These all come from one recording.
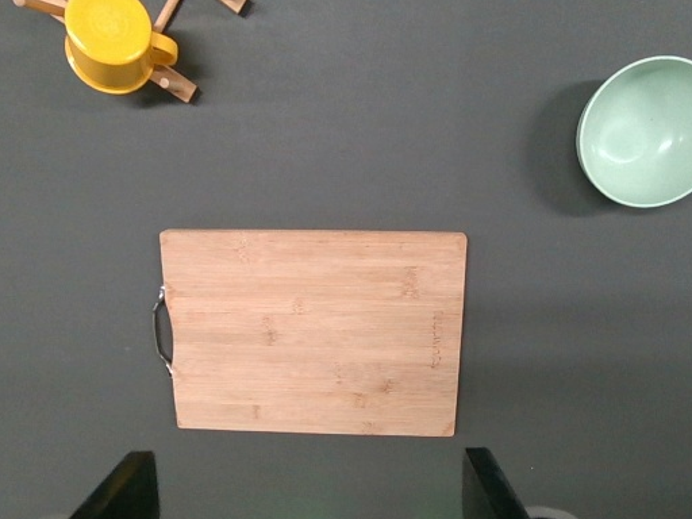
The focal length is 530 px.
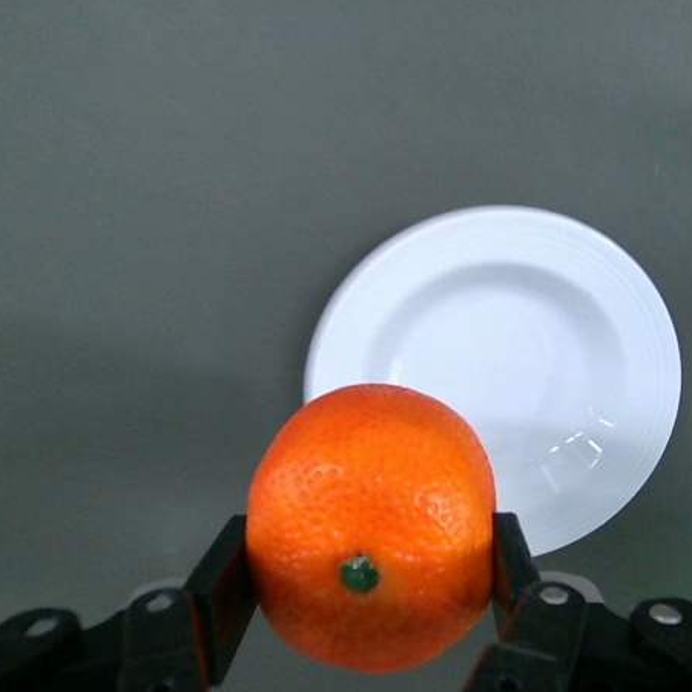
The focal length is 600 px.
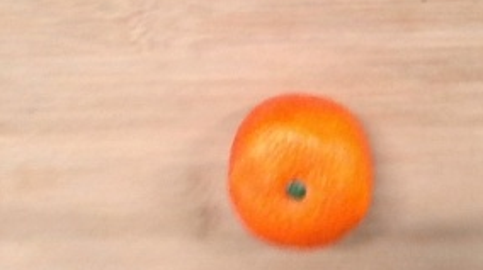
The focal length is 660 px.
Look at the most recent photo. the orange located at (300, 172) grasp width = 0.062 m
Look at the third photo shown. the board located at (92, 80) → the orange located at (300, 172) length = 0.122 m
